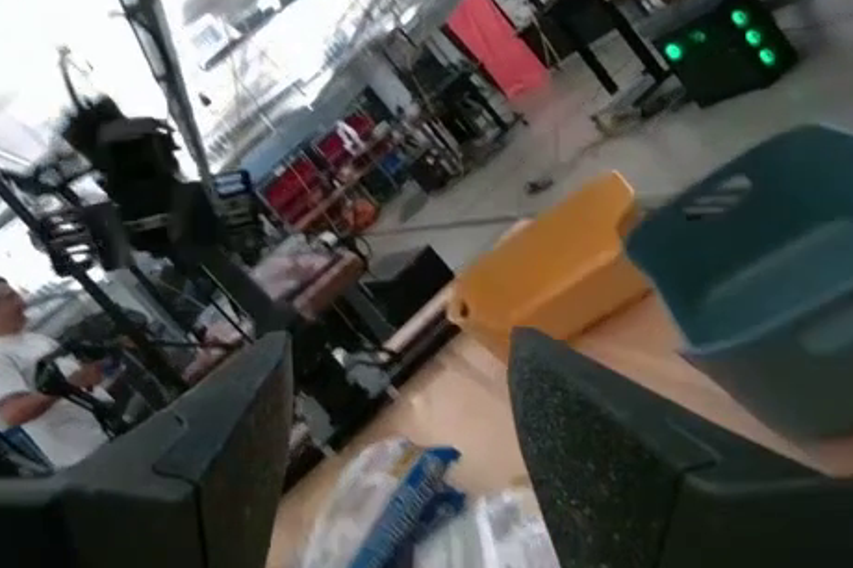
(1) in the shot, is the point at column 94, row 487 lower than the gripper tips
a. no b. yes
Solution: b
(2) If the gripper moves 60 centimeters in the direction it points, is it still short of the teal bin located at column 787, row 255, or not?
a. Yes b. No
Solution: b
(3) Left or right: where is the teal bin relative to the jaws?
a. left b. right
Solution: b
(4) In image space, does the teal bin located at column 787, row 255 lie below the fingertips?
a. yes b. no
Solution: b
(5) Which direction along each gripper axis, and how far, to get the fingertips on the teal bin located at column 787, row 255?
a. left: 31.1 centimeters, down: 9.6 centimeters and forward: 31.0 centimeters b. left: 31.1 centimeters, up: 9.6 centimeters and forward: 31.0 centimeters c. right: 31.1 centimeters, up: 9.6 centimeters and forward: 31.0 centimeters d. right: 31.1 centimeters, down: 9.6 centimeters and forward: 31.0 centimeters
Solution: d
